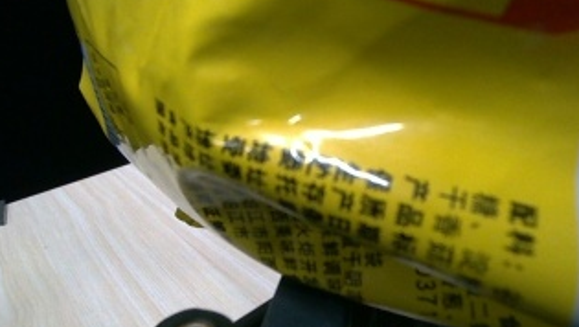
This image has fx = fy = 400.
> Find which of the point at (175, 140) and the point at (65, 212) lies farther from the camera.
point at (65, 212)
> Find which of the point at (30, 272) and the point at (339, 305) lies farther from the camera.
point at (30, 272)
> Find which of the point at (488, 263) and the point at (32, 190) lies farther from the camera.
point at (32, 190)
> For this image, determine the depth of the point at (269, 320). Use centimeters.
6.4
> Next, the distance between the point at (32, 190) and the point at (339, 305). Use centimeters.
45.0
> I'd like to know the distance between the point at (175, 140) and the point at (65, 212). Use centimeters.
36.4
